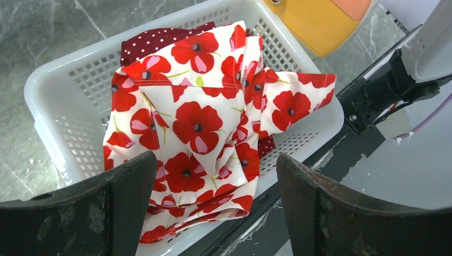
The red floral garment @ (193, 127) has a depth from the camera of 27.1 cm.
Measured from the fingertips, the white basket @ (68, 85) is 25.0 cm away.
Counting only the direction the gripper points, the dark red dotted cloth @ (154, 39) is ahead of the jaw tips by 18.7 cm.
The side-to-side move that centers the gripper on the dark red dotted cloth @ (154, 39) is 8.4 cm to the left.
